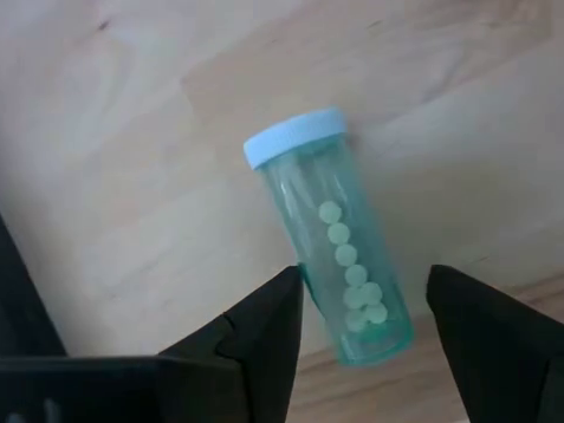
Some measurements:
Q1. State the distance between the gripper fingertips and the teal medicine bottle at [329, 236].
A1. 2.0 centimeters

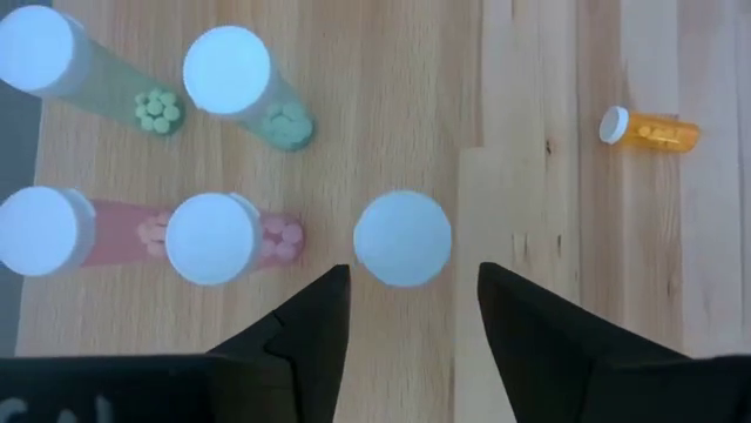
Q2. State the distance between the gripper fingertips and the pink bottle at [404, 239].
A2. 1.5 centimeters

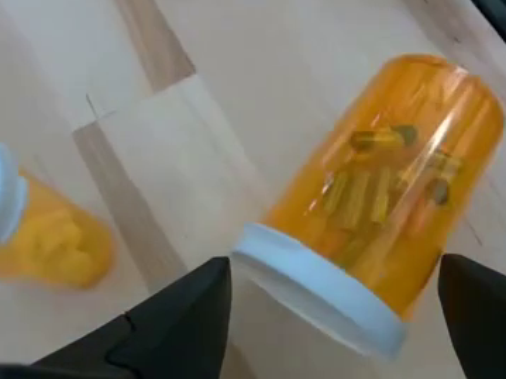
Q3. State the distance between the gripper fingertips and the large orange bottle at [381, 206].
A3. 2.2 centimeters

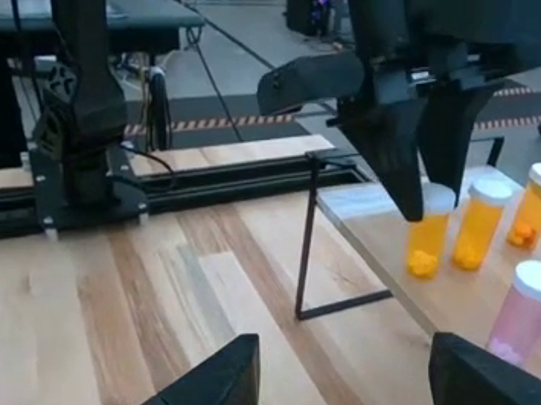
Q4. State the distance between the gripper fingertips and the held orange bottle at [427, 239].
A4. 22.7 centimeters

